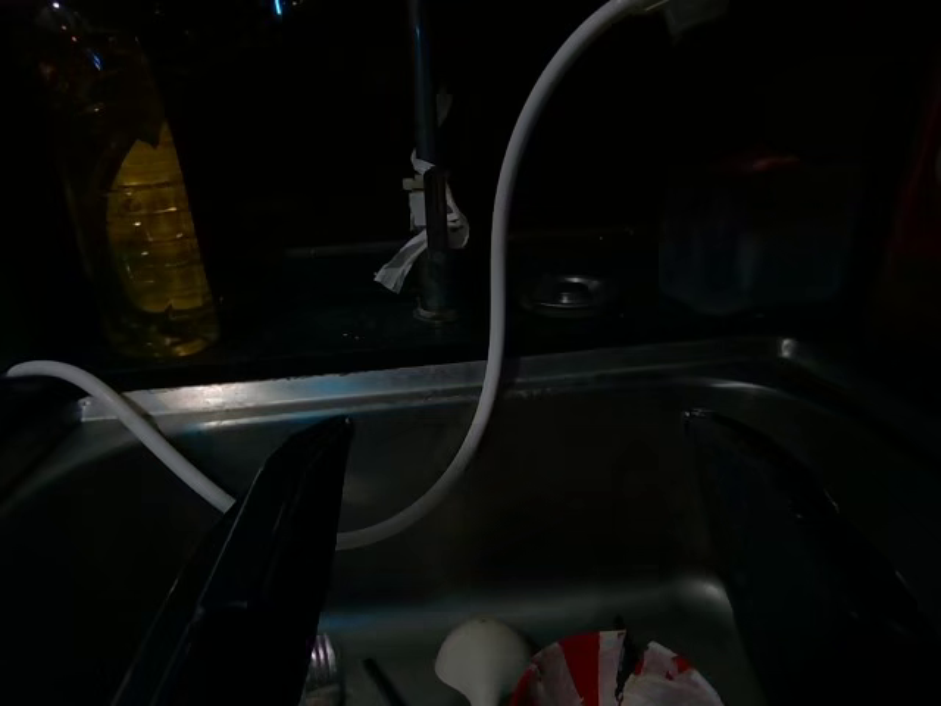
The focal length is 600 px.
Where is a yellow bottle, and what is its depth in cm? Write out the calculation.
Position in the image: (162, 316)
Edge pixels: (122, 162), (169, 356)
Size in the image = √((169 - 122)² + (356 - 162)²) = 200 px
True size ≈ 13.5 cm
Depth = focal length · true size / size in the image = 600 · 13.5 / 200 = 40.5 cm
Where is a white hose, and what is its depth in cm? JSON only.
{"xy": [590, 28], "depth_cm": 30.9}
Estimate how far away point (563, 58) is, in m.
0.317
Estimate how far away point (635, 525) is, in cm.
44.5
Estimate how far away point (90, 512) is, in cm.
36.3
